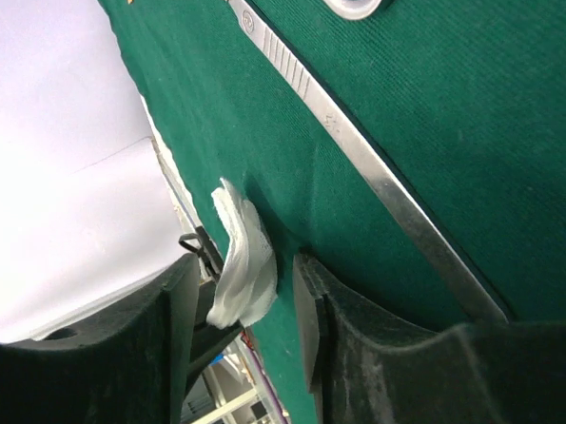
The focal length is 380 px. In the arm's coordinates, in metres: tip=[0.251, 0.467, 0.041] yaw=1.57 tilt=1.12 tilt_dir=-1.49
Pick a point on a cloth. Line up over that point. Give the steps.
Cloth: pixel (245, 293)
Where the gripper would land: (258, 254)
Gap right in the picture ≈ 0.007 m, ignoring height (the point only appears left of the landing spot because of the viewpoint)
Gap up in the picture ≈ -0.014 m
Picture right, in the arm's axes = (cos(yaw), sin(yaw)) = (cos(1.57), sin(1.57)) = (0.001, 1.000)
Picture up, in the arm's axes = (-sin(yaw), cos(yaw)) = (-1.000, 0.001)
Move = gap right · picture right + gap up · picture up = 0.007 · (0.001, 1.000) + (-0.014) · (-1.000, 0.001) = (0.014, 0.007) m
New position = tip + move = (0.251, 0.467) + (0.014, 0.007) = (0.265, 0.474) m
Length of the move = √(0.014² + 0.007²) = 0.016 m
Already lined up (within 0.02 m)? 0.016 < 0.02, so yes
